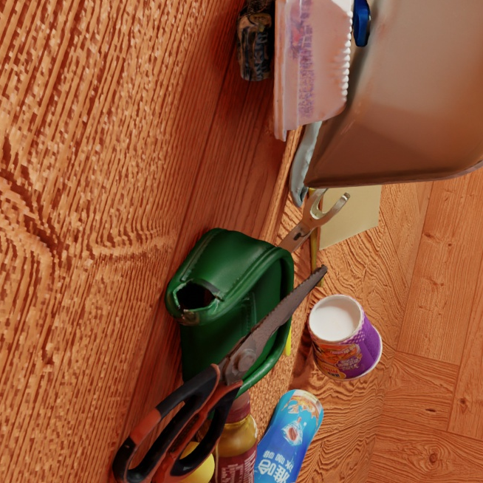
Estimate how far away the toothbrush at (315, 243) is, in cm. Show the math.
Edges: (316, 204), (312, 273)
Physical span parallel to the image plane ≈ 9.4 cm
Span in pixels = √((316 − 312)² + (273 − 204)²) = 69 px
Focal length ≈ 680 px
Depth = focal length × physical span ÷ span in pixels = 680 × 9.4 ÷ 69 = 92.6 cm
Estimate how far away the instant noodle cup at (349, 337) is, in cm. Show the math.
Edges: (344, 294), (344, 380)
Physical span parallel to the image plane ≈ 12.8 cm
Span in pixels = 380 − 294 = 86 px
Depth = focal length × physical span ÷ span in pixels = 680 × 12.8 ÷ 86 = 101.2 cm
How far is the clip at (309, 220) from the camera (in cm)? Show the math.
Edges: (288, 251), (347, 192)
Physical span parallel to the image plane ≈ 9.4 cm
Span in pixels = √((347 − 288)² + (251 − 192)²) = 83 px
Depth = focal length × physical span ÷ span in pixels = 680 × 9.4 ÷ 83 = 77.0 cm
